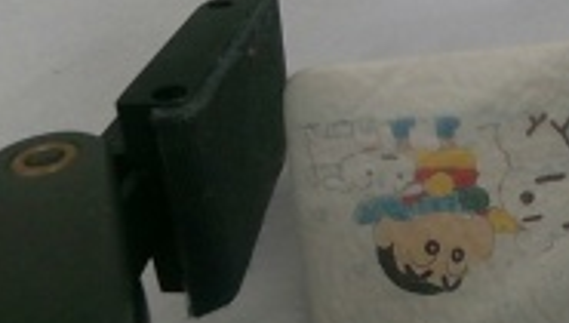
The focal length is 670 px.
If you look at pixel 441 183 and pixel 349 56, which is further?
pixel 349 56

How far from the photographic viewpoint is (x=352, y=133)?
0.314 ft

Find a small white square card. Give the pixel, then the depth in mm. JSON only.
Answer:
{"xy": [484, 238], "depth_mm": 92}

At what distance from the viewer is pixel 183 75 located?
0.081 m

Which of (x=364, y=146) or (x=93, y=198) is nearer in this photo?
(x=93, y=198)

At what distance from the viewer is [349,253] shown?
9.6cm

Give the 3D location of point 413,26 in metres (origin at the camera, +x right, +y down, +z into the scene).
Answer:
(0.024, -0.026, 0.123)

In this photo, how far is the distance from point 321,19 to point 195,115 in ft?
0.192

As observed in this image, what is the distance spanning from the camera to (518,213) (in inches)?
3.60

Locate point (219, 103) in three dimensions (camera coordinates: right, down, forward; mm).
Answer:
(-7, -7, 80)

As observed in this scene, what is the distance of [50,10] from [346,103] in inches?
2.61

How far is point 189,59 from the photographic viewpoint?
84mm

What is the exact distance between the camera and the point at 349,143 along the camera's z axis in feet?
0.314

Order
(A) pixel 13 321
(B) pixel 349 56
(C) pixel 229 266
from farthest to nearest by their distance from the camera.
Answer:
(B) pixel 349 56 → (C) pixel 229 266 → (A) pixel 13 321

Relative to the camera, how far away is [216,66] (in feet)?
0.269

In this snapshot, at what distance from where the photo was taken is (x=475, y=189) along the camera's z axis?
92 millimetres

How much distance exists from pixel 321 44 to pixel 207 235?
56 mm
